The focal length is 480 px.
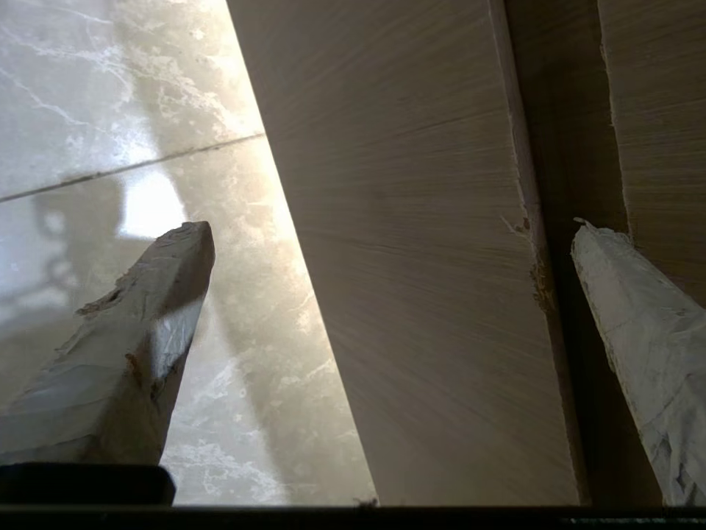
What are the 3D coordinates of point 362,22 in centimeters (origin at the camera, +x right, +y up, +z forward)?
(0.4, 9.7, 18.9)

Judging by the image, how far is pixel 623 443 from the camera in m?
0.153

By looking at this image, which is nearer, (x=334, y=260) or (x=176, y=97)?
(x=334, y=260)

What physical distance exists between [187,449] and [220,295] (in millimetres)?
190

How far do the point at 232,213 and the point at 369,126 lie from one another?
1.255ft

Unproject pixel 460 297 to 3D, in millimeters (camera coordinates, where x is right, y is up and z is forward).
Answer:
(44, -13, 193)

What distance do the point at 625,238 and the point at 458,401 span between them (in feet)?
0.437

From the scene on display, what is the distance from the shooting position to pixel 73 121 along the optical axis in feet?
1.603

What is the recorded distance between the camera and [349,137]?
23.4 centimetres

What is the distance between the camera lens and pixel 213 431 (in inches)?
22.84

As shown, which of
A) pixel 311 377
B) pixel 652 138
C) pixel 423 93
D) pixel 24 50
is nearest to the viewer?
pixel 652 138

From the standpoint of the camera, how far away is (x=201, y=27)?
20.81 inches

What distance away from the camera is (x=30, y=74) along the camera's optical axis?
0.469 m

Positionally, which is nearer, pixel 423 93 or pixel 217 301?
pixel 423 93

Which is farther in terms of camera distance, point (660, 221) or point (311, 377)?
point (311, 377)

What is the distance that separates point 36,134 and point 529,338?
517 mm

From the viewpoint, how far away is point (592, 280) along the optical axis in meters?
0.108

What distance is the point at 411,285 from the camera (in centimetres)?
22.9

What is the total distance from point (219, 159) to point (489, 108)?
46.0 cm

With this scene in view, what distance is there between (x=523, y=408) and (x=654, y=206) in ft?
0.328

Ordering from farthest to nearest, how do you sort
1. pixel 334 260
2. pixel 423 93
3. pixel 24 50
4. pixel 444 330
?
pixel 24 50 > pixel 334 260 > pixel 444 330 > pixel 423 93

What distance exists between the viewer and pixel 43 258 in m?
0.490

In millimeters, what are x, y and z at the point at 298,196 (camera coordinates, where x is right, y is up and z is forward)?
(-39, 49, 338)
